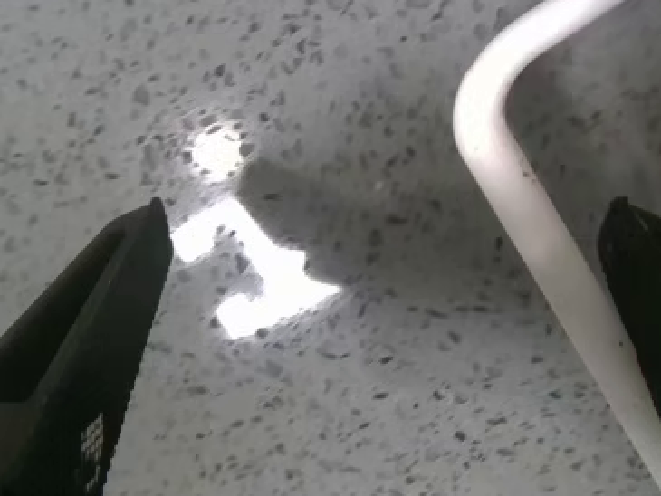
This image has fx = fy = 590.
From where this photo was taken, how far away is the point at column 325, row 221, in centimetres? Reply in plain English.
Maybe 15.2 centimetres.
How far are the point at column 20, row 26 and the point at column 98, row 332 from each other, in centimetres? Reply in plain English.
Around 10.2 centimetres, point to point.
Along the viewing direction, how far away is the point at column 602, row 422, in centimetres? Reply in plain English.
15.4 centimetres, roughly.
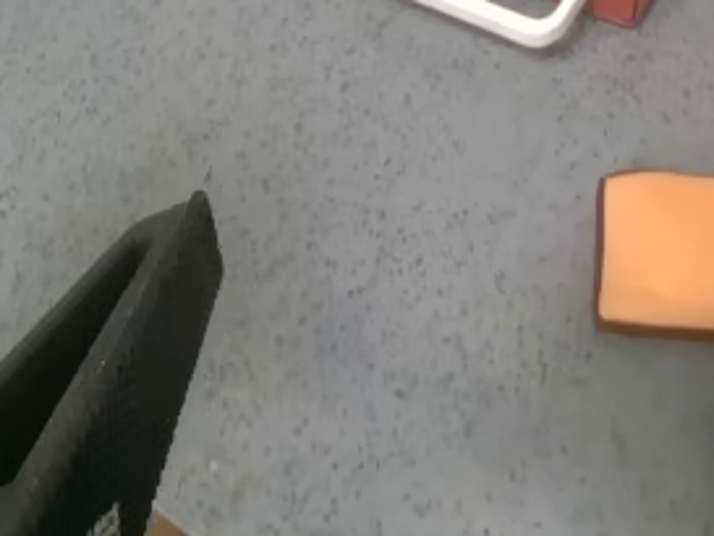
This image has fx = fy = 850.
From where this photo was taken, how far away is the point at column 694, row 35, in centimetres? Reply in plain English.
Maybe 46.2 centimetres.
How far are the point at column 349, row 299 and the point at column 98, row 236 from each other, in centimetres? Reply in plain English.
Around 15.0 centimetres, point to point.
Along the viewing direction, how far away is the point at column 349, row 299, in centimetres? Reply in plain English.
44.5 centimetres, roughly.
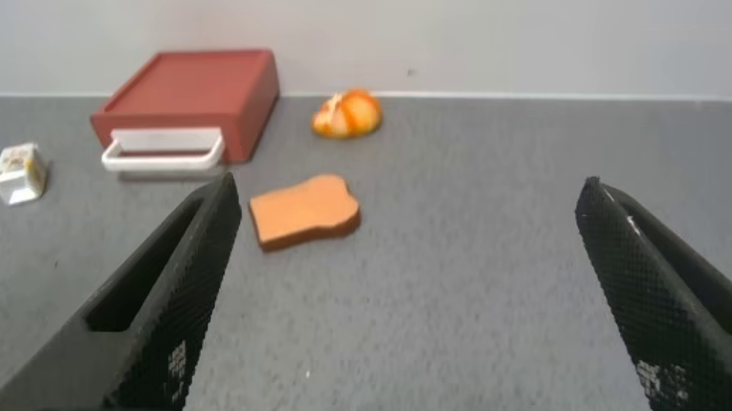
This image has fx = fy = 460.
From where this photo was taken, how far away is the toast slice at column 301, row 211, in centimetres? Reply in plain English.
Maybe 52.3 centimetres.
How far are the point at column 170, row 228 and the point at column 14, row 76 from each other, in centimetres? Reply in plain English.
Around 96.6 centimetres, point to point.
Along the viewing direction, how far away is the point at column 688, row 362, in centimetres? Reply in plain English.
7.6 centimetres, roughly.
